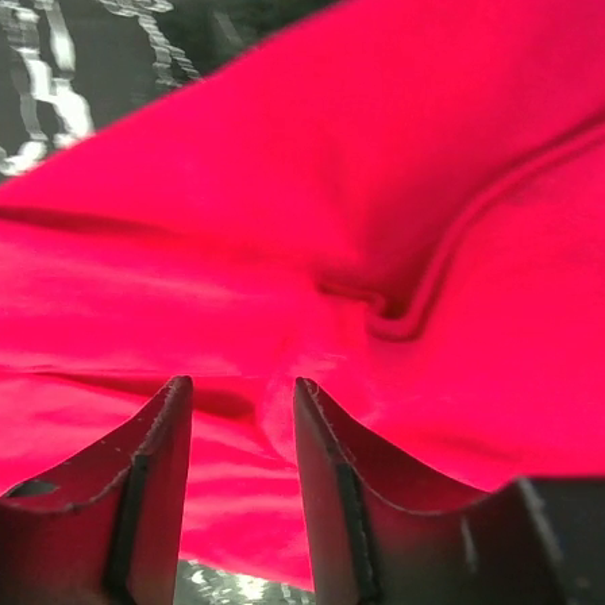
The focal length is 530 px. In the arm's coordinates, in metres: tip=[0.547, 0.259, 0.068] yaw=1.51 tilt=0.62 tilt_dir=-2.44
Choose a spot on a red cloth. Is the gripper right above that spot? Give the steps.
Red cloth: at (408, 208)
Spot straight below the gripper: (291, 336)
Error right in the image ≈ 0.033 m
Error up in the image ≈ 0.046 m
Image right, in the arm's axes = (cos(yaw), sin(yaw)) = (cos(1.51), sin(1.51)) = (0.061, 0.998)
Image up, in the arm's axes = (-sin(yaw), cos(yaw)) = (-0.998, 0.061)
Move = error right × image right + error up × image up = 0.033 × (0.061, 0.998) + 0.046 × (-0.998, 0.061) = (-0.044, 0.036) m
New position = tip + move = (0.547, 0.259) + (-0.044, 0.036) = (0.503, 0.295) m
Distance to move = √((-0.044)² + 0.036²) = 0.057 m
Lined up (within 0.02 m)? 0.057 ≥ 0.02, so no
